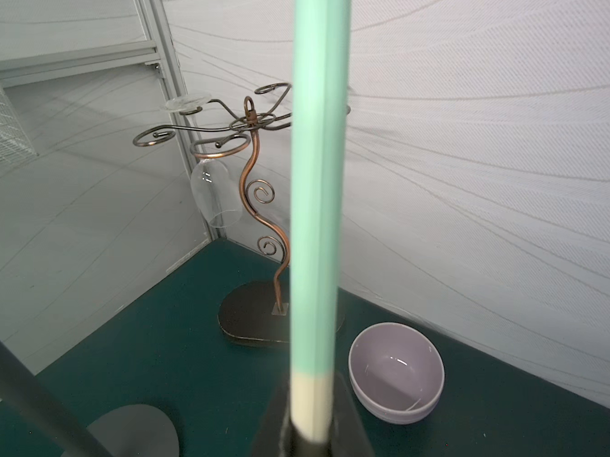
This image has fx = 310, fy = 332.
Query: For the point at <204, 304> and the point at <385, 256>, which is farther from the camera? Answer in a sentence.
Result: The farther one is the point at <204, 304>.
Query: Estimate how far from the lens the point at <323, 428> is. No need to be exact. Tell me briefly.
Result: Depth: 0.06 meters.
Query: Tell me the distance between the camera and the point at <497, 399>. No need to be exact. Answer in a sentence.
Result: The camera is 0.42 meters from the point at <497, 399>.
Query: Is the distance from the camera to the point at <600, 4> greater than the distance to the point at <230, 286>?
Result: no
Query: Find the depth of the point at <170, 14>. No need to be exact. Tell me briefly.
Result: Roughly 0.52 meters from the viewpoint.
